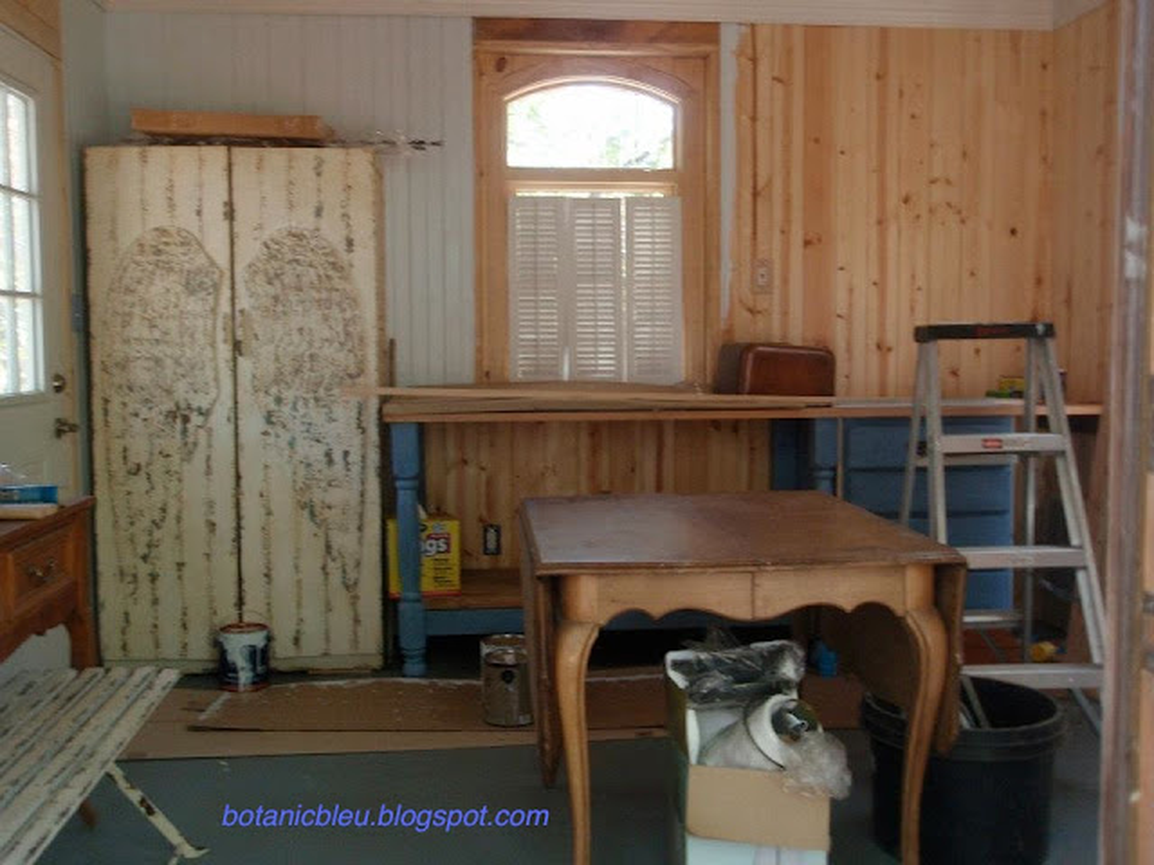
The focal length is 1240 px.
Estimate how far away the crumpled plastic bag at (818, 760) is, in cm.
271.3
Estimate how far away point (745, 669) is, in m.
2.906
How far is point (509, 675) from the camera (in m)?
4.254
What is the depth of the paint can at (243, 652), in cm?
468.4
